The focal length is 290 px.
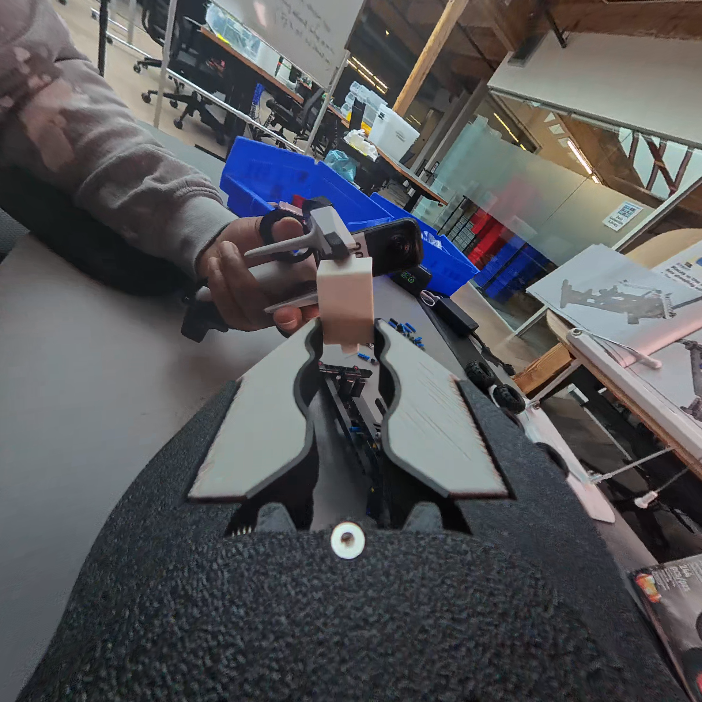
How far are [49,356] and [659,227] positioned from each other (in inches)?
192.34

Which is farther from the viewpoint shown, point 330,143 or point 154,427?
point 330,143

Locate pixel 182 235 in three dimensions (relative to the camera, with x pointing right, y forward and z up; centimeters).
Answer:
(-15.0, 26.2, 10.3)

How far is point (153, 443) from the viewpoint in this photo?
0.635 ft

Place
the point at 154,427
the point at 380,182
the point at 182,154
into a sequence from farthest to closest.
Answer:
the point at 380,182
the point at 182,154
the point at 154,427

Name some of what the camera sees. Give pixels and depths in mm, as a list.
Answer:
- black lego chassis [353,402]: 265 mm
- desk [76,380]: 195 mm
- open instruction booklet [615,300]: 425 mm

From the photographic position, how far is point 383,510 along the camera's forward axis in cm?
22.8

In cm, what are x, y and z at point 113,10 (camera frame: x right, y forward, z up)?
(-288.0, 357.7, 414.1)

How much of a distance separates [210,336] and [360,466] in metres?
0.186

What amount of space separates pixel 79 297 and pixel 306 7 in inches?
96.86

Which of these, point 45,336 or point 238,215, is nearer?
point 45,336

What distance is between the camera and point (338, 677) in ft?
0.125

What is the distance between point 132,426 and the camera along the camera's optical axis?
0.636ft

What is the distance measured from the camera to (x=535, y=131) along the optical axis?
4.554 m

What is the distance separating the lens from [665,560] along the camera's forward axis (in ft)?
5.499

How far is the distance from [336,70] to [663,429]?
102.04 inches

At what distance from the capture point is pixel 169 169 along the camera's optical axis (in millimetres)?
266

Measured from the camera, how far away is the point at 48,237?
0.251m
